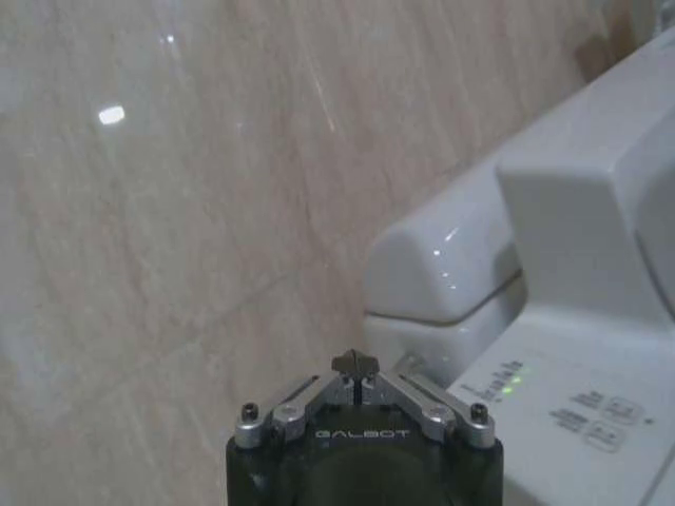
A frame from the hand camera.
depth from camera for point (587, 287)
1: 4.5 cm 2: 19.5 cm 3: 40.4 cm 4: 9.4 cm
2: 19.5 cm
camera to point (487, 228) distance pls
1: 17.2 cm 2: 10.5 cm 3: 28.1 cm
3: 28.1 cm
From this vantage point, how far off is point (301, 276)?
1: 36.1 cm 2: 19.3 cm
1: 36.1 cm
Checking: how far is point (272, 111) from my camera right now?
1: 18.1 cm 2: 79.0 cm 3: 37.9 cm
3: 37.9 cm
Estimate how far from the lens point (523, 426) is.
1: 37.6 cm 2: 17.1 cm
2: 17.1 cm
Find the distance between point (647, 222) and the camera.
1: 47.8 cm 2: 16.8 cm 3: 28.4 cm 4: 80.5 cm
2: 16.8 cm
